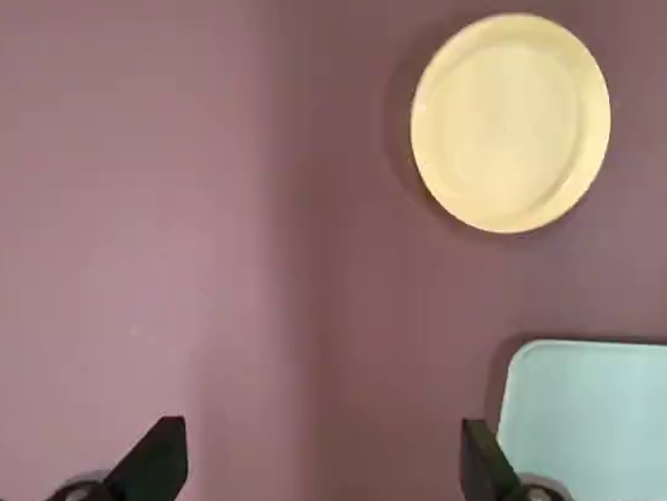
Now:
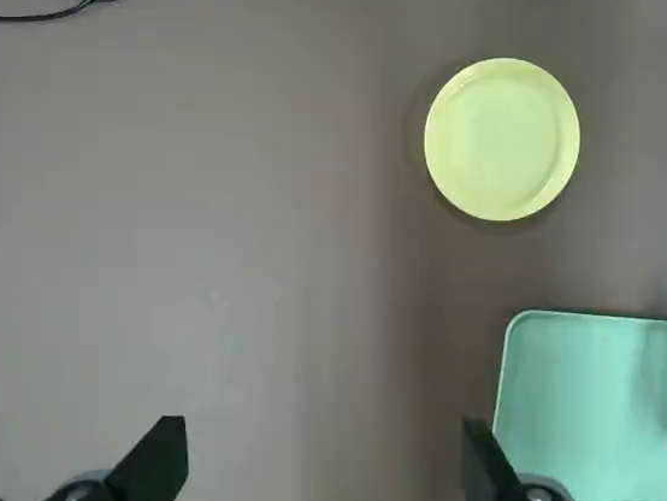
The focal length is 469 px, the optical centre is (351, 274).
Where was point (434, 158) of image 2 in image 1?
[423, 150]
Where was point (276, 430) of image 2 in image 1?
[226, 497]
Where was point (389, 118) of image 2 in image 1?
[364, 97]
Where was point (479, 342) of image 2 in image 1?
[477, 381]
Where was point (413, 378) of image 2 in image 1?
[396, 427]
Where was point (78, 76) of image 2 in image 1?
out of view
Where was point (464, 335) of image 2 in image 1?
[458, 373]
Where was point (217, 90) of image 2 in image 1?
[124, 57]
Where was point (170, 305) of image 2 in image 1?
[76, 349]
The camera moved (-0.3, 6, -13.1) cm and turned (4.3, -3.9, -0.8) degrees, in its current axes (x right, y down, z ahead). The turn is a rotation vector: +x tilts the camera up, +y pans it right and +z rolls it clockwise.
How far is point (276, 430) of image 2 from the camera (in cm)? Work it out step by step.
Same point in image 1: (226, 497)
Lens distortion: small
Without the rotation = (226, 497) rotated by (-4.3, 3.9, 0.8) degrees = (252, 536)
Parallax in y = 536 − 430 = 106 px
Pixels from centre = 536 − 274 = 262 px
Depth = (focal length × move down − pixels from centre × move ahead) / parallax = (469 × 6 − 262 × (-13.1)) / 106 = (2814 − (-3432.2)) / 106 = 6246.2 / 106 = 58.9 cm
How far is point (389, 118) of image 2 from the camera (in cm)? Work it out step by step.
Same point in image 1: (364, 97)
Lens distortion: small
Without the rotation = (364, 97) rotated by (-4.3, 3.9, 0.8) degrees = (398, 136)
Parallax in y = 136 − 118 = 18 px
Pixels from centre = 136 − 274 = -138 px
Depth = (focal length × move down − pixels from centre × move ahead) / parallax = (469 × 6 − (-138) × (-13.1)) / 18 = (2814 − 1807.8) / 18 = 1006.2 / 18 = 55.9 cm
